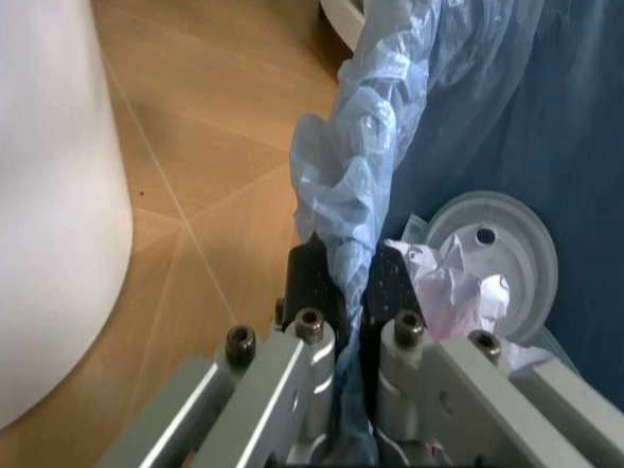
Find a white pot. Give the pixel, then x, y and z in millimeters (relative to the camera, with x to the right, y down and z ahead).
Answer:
(38, 194), at (-186, -20, 231)

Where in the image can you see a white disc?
(499, 257)

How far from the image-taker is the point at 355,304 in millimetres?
101

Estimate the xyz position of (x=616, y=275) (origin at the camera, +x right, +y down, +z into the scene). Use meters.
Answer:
(0.177, 0.018, 0.198)

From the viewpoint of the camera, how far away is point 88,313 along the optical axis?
34.2 centimetres

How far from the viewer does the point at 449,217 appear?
23.5 cm

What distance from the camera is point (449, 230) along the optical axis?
0.236 m

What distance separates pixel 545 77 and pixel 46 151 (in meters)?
0.305

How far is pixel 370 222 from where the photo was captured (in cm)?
10.4

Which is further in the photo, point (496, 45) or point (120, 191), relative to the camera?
point (120, 191)

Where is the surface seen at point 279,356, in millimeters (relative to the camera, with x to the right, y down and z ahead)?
(-7, 21, 79)

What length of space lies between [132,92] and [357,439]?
1.836 ft

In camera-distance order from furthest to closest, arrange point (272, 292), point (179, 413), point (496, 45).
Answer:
point (272, 292), point (496, 45), point (179, 413)

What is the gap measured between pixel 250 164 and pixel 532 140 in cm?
40.1

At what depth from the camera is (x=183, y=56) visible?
58.8cm

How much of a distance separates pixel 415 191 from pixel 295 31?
1.796 feet

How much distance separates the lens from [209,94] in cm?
56.7

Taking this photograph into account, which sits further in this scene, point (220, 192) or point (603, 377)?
point (220, 192)

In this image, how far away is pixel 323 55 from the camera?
685mm
